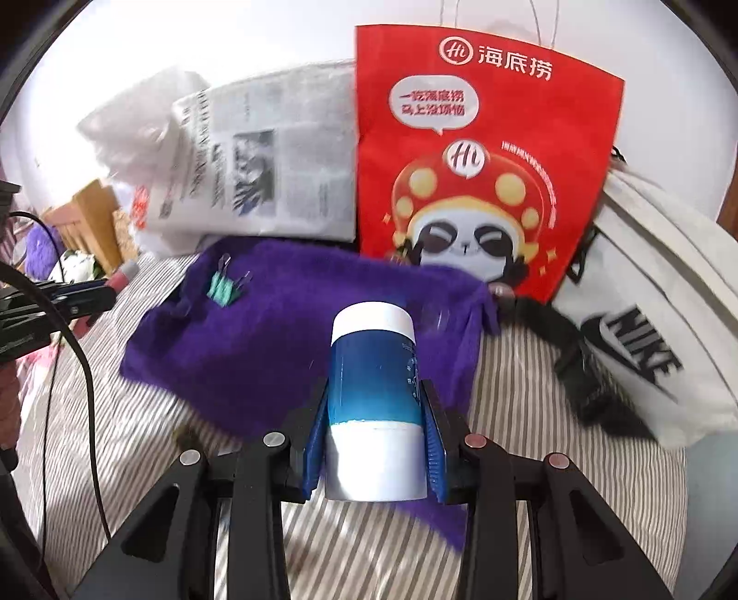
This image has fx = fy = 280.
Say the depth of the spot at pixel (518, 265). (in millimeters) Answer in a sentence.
Along the camera's viewing axis, the spot at pixel (518, 265) is 258 mm out.
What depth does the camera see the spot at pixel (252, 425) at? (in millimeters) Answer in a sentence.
The camera is separated from the spot at pixel (252, 425) by 206 mm.
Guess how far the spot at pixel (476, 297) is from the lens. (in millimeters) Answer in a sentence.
The z-distance from the camera to the spot at pixel (476, 297) is 253 mm.
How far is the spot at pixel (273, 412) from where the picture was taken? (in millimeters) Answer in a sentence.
From where the picture was taken, the spot at pixel (273, 412) is about 215 mm away.
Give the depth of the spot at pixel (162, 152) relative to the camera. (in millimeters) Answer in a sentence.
The z-distance from the camera to the spot at pixel (162, 152) is 237 mm.
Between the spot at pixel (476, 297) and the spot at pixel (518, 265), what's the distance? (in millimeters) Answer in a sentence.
The straight-line distance between the spot at pixel (476, 297) and the spot at pixel (518, 265) is 61 mm.
